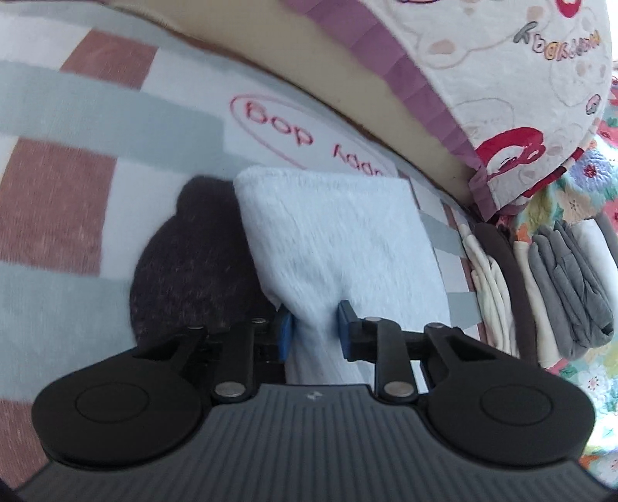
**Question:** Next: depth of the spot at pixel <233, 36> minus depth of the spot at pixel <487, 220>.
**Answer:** Approximately -18.7 inches.

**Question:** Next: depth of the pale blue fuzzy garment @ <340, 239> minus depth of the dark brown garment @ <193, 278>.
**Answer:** Approximately 1.1 inches.

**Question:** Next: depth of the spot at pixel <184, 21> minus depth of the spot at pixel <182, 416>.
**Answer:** Approximately 6.1 inches.

